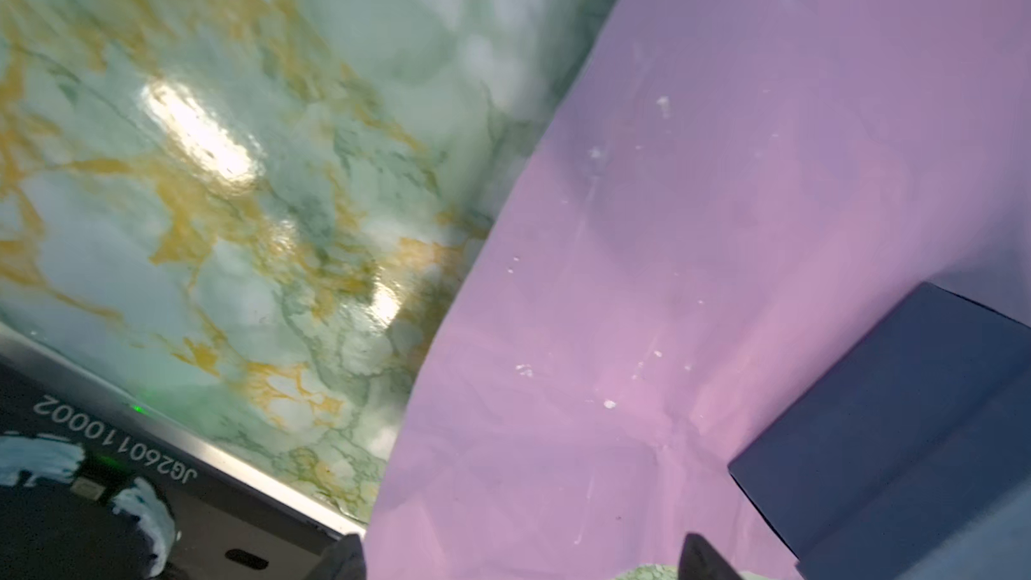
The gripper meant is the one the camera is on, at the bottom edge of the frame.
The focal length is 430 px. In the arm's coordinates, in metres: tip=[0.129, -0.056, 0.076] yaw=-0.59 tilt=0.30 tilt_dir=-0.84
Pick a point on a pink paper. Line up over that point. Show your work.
Pink paper: pixel (813, 140)
Going straight down, the gripper lands at: (458, 363)
Offset right in the picture ≈ 0.126 m
Offset up in the picture ≈ 0.064 m
Picture right, in the arm's axes = (cos(yaw), sin(yaw)) = (cos(-0.59), sin(-0.59)) = (0.831, -0.556)
Picture up, in the arm's axes = (-sin(yaw), cos(yaw)) = (0.556, 0.831)
Move = offset right * picture right + offset up * picture up = 0.126 * (0.831, -0.556) + 0.064 * (0.556, 0.831) = (0.140, -0.017) m
Goal = tip + move = (0.129, -0.056) + (0.140, -0.017) = (0.269, -0.073) m
Distance to move = sqrt(0.140^2 + (-0.017)^2) = 0.141 m
Lined up before moving (within 0.02 m)? 0.141 >= 0.02, so no
